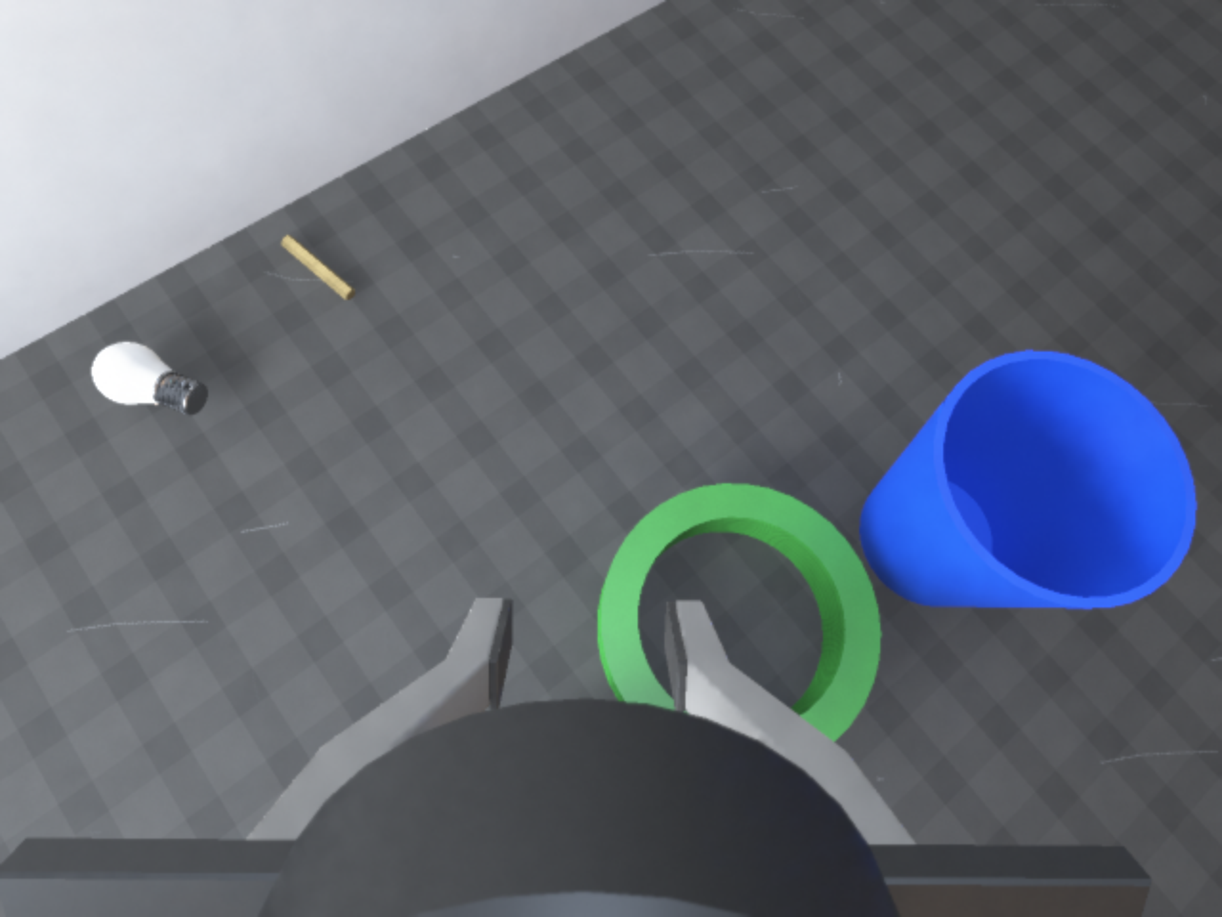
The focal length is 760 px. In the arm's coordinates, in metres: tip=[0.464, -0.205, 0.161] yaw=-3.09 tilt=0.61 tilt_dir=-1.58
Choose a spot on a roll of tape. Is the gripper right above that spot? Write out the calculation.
Roll of tape: at (791, 539)
Where the gripper would land if it went straight down: (573, 660)
Gap right in the image ~ 0.081 m
Gap up in the image ~ 0.046 m
Image right, in the arm's axes = (cos(yaw), sin(yaw)) = (cos(-3.09), sin(-3.09)) = (-0.999, -0.052)
Image up, in the arm's axes = (-sin(yaw), cos(yaw)) = (0.052, -0.999)
Move = gap right * image right + gap up * image up = 0.081 * (-0.999, -0.052) + 0.046 * (0.052, -0.999) = (-0.079, -0.050) m
New position = tip + move = (0.464, -0.205) + (-0.079, -0.050) = (0.385, -0.255) m
Length of the move = sqrt((-0.079)**2 + (-0.050)**2) = 0.093 m
Lined up (within 0.02 m)? 0.093 >= 0.02, so no
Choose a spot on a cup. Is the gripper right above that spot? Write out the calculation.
Cup: at (1033, 493)
Where the gripper would land if it went straight down: (573, 660)
Gap right in the image ~ 0.172 m
Gap up in the image ~ 0.063 m
Image right, in the arm's axes = (cos(yaw), sin(yaw)) = (cos(-3.09), sin(-3.09)) = (-0.999, -0.052)
Image up, in the arm's axes = (-sin(yaw), cos(yaw)) = (0.052, -0.999)
Move = gap right * image right + gap up * image up = 0.172 * (-0.999, -0.052) + 0.063 * (0.052, -0.999) = (-0.169, -0.072) m
New position = tip + move = (0.464, -0.205) + (-0.169, -0.072) = (0.295, -0.277) m
Length of the move = sqrt((-0.169)**2 + (-0.072)**2) = 0.184 m
Lined up (within 0.02 m)? 0.184 >= 0.02, so no
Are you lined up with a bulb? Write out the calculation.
Bulb: at (146, 379)
Where the gripper would land if it went straight down: (573, 660)
Gap right in the image ~ -0.167 m
Gap up in the image ~ 0.100 m
Image right, in the arm's axes = (cos(yaw), sin(yaw)) = (cos(-3.09), sin(-3.09)) = (-0.999, -0.052)
Image up, in the arm's axes = (-sin(yaw), cos(yaw)) = (0.052, -0.999)
Move = gap right * image right + gap up * image up = -0.167 * (-0.999, -0.052) + 0.100 * (0.052, -0.999) = (0.172, -0.091) m
New position = tip + move = (0.464, -0.205) + (0.172, -0.091) = (0.636, -0.296) m
Length of the move = sqrt(0.172**2 + (-0.091)**2) = 0.195 m
Lined up (within 0.02 m)? 0.195 >= 0.02, so no
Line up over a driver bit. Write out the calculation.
Driver bit: at (317, 268)
Where the gripper would land if it went straight down: (573, 660)
Gap right in the image ~ -0.116 m
Gap up in the image ~ 0.161 m
Image right, in the arm's axes = (cos(yaw), sin(yaw)) = (cos(-3.09), sin(-3.09)) = (-0.999, -0.052)
Image up, in the arm's axes = (-sin(yaw), cos(yaw)) = (0.052, -0.999)
Move = gap right * image right + gap up * image up = -0.116 * (-0.999, -0.052) + 0.161 * (0.052, -0.999) = (0.124, -0.155) m
New position = tip + move = (0.464, -0.205) + (0.124, -0.155) = (0.588, -0.360) m
Length of the move = sqrt(0.124**2 + (-0.155)**2) = 0.198 m
Lined up to begin with (within 0.02 m)? 0.198 >= 0.02, so no
